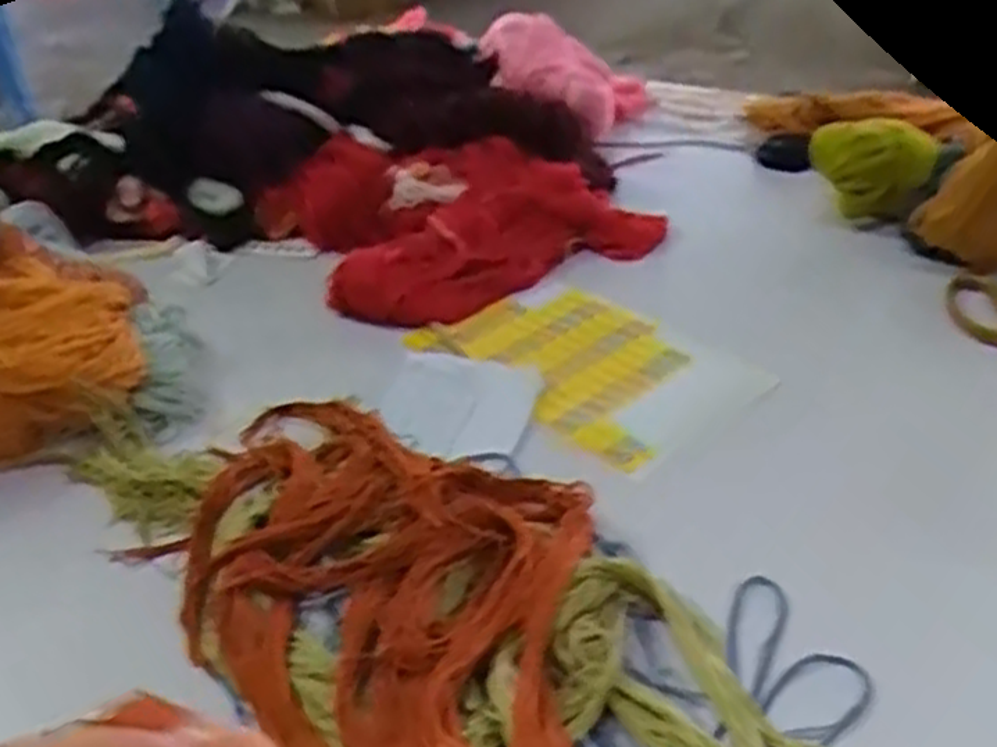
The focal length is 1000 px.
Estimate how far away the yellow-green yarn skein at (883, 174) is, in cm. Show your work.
Edge pixels: (808, 151), (940, 151)
Physical span ≈ 11.9 cm
Span in pixels = 940 - 808 = 132 px
Distance = focal length · physical span / span in pixels = 1000 · 11.9 / 132 = 90.2 cm
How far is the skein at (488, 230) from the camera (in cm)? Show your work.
Edge pixels: (256, 220), (668, 227)
Physical span ≈ 39.4 cm
Span in pixels = √((668 - 256)² + (227 - 220)²) = 412 px
Distance = focal length · physical span / span in pixels = 1000 · 39.4 / 412 = 95.6 cm
